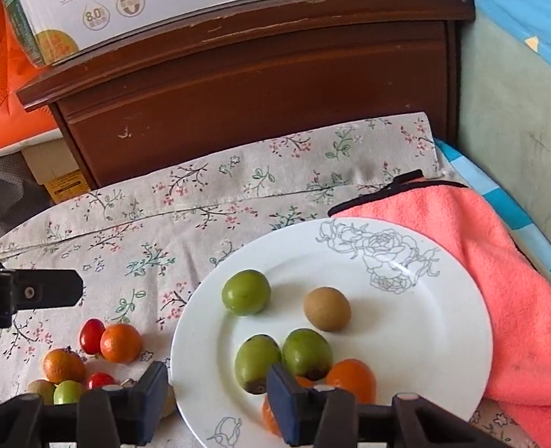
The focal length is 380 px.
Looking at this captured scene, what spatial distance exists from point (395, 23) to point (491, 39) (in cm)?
10.0

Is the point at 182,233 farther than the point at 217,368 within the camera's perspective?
Yes

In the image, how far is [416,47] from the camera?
1.199 ft

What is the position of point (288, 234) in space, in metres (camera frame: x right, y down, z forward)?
(0.010, 0.008, 0.303)

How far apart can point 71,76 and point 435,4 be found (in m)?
0.370

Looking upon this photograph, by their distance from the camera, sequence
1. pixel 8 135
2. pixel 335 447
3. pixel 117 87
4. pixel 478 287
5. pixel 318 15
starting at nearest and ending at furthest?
pixel 335 447
pixel 478 287
pixel 318 15
pixel 117 87
pixel 8 135

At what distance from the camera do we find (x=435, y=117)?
421 mm

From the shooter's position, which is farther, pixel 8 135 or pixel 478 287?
pixel 8 135

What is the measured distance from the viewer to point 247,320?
25.4 cm

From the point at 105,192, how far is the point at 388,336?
32.2 cm

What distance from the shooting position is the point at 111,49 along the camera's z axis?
0.323m

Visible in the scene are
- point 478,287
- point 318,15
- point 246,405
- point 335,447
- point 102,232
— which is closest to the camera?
point 335,447

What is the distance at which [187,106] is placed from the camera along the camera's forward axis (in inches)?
15.02

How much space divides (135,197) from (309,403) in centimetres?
34.1

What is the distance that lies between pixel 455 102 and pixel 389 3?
15.2 cm

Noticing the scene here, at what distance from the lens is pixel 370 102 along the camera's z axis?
0.401 meters

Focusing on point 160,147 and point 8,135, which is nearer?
point 160,147

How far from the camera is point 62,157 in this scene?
1.692ft

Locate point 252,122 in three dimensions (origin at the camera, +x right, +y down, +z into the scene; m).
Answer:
(-0.022, -0.108, 0.401)

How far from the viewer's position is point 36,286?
151 millimetres

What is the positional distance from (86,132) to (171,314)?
0.240 m

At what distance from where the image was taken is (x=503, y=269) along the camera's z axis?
0.227 metres

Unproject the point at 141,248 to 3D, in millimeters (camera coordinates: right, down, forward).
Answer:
(-127, 22, 349)
